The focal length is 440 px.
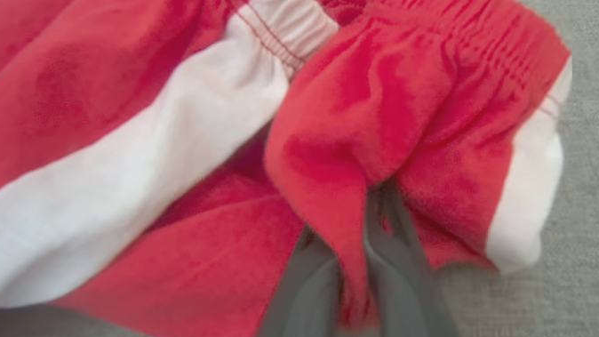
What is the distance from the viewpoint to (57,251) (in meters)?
0.094

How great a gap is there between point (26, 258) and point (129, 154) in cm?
2.7

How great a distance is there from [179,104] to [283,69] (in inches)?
0.96

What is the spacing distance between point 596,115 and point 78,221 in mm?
138

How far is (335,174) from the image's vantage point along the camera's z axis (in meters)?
0.085

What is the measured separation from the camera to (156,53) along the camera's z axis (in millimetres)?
103

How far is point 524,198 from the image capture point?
80 millimetres

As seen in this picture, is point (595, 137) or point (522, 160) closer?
point (522, 160)

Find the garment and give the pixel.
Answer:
(72, 108)

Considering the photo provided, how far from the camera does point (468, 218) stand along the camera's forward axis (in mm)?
83

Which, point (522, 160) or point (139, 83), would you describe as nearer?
point (522, 160)

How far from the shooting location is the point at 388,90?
8.8 cm

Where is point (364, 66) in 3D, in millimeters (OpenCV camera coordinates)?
(14, -21, 91)

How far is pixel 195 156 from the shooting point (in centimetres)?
10.1

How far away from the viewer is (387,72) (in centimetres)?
8.8

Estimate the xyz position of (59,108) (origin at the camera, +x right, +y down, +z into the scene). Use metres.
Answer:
(-0.048, -0.012, 0.099)

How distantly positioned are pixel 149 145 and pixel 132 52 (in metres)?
0.021
